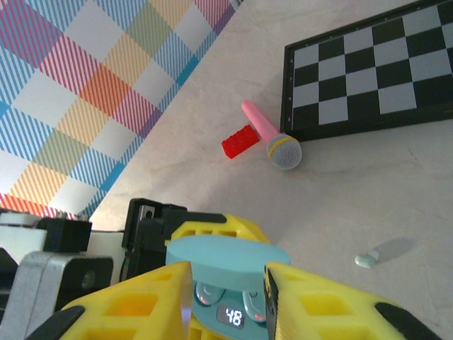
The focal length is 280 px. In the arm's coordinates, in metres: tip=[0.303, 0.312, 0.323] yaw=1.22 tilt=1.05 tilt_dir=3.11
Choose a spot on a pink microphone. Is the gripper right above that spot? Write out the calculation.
Pink microphone: at (284, 148)
Where the gripper would land: (248, 281)
Offset right in the picture: about -0.043 m, ignoring height (the point only appears right of the landing spot because of the viewpoint)
Offset up in the picture: about 0.216 m
Picture right, in the arm's axes = (cos(yaw), sin(yaw)) = (cos(1.22), sin(1.22)) = (0.344, 0.939)
Picture up, in the arm's axes = (-sin(yaw), cos(yaw)) = (-0.939, 0.344)
Move = offset right * picture right + offset up * picture up = -0.043 * (0.344, 0.939) + 0.216 * (-0.939, 0.344) = (-0.218, 0.034) m
Goal = tip + move = (0.303, 0.312) + (-0.218, 0.034) = (0.085, 0.346) m
Distance to move = sqrt((-0.218)^2 + 0.034^2) = 0.221 m
Lined up (within 0.02 m)? 0.221 >= 0.02, so no
